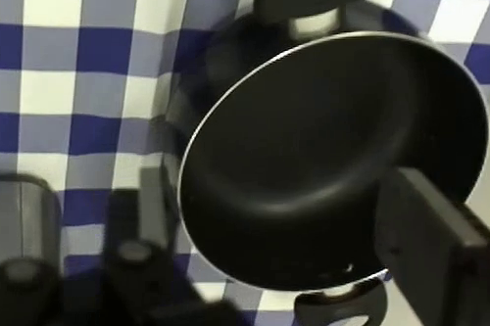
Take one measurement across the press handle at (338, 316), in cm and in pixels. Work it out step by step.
True size ≈ 8.7 cm
Edges: (299, 325), (386, 306)
Size in the image = √((386 − 299)² + (325 − 306)²) = 89 px
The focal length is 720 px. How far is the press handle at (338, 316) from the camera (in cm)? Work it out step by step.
Distance = focal length × true size ÷ size in the image = 720 × 8.7 ÷ 89 = 70.4 cm
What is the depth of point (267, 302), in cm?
74.5
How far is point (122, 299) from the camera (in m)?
0.116
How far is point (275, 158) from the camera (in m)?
0.644
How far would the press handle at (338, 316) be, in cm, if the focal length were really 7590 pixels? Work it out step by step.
Distance = focal length × true size ÷ size in the image = 7590 × 8.7 ÷ 89 = 741.9 cm
